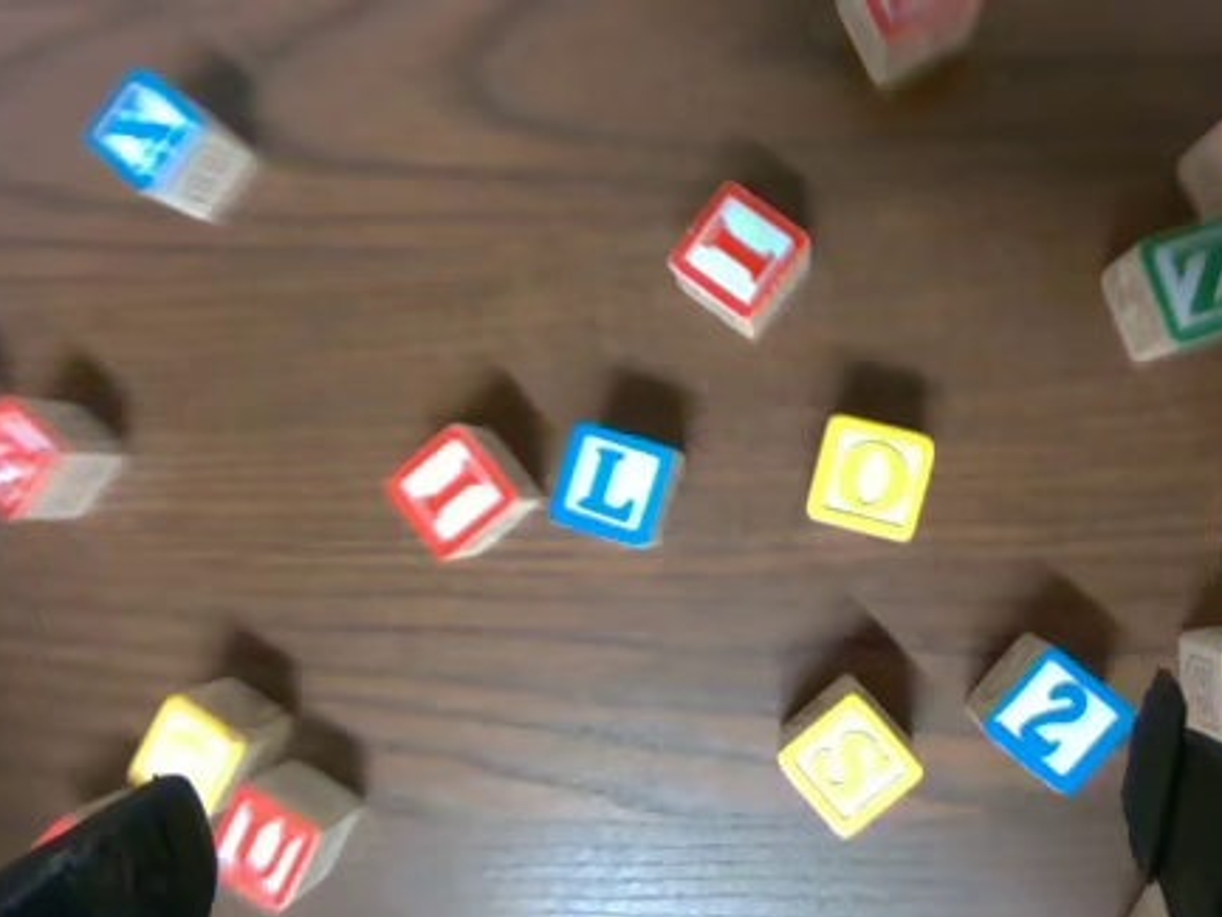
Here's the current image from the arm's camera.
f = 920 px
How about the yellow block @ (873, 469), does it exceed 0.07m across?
No.
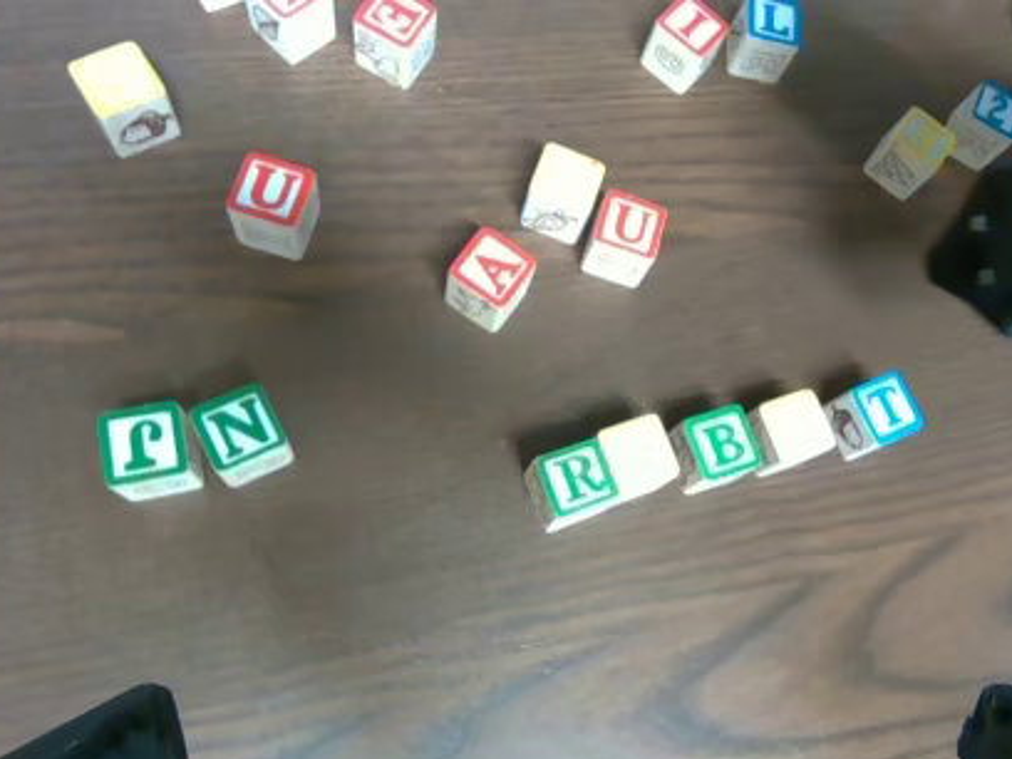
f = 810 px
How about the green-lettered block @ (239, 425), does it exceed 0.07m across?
No.
